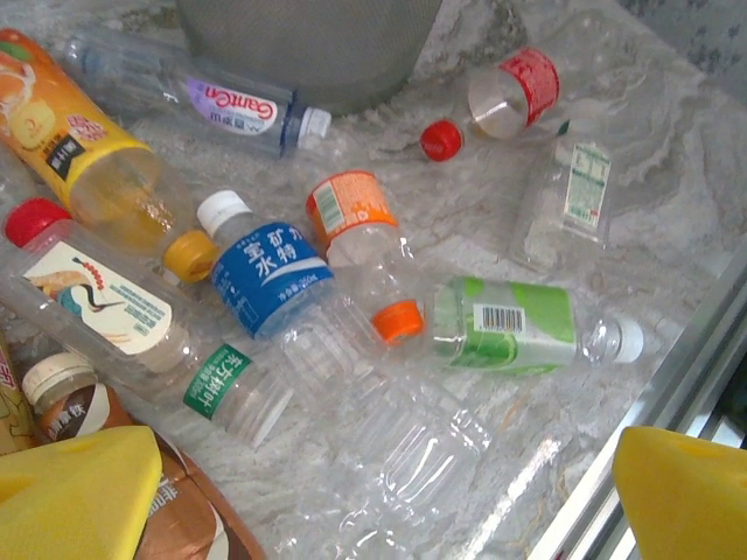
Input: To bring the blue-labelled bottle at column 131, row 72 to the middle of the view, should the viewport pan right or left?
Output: Left
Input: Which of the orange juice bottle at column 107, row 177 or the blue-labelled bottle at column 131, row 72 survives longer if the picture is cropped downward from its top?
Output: The orange juice bottle
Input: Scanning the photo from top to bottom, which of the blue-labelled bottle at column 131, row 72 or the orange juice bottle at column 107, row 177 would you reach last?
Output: The orange juice bottle
